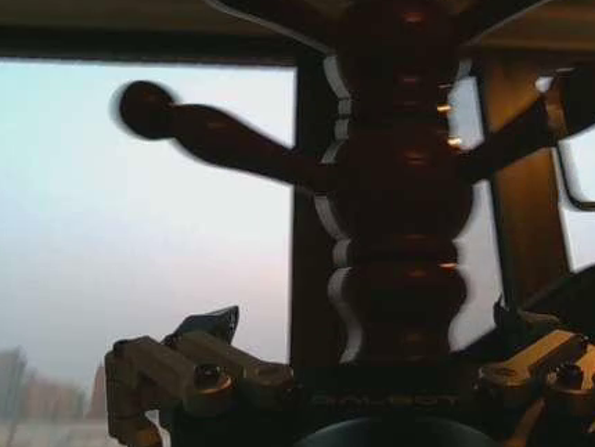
### distance from camera to point (229, 125)?
[1] 0.441 metres
[2] 0.261 metres
[3] 0.154 metres
[4] 0.091 metres
2

### Looking at this photo, would you say point (300, 13) is nearer to the camera than point (500, 114)?
[1] No
[2] Yes
2

### How far does point (306, 18) lie from the point of view of this shot?
[1] 0.080 metres
[2] 0.295 metres
[3] 0.154 metres
2

### Calculate the distance from point (229, 125) to point (300, 13).
[1] 0.039 metres
[2] 0.084 metres
2

### Straight-line distance, point (306, 18) to point (500, 114)?
[1] 3.154 metres
[2] 5.120 metres
[3] 1.197 metres
[4] 1.943 metres
3

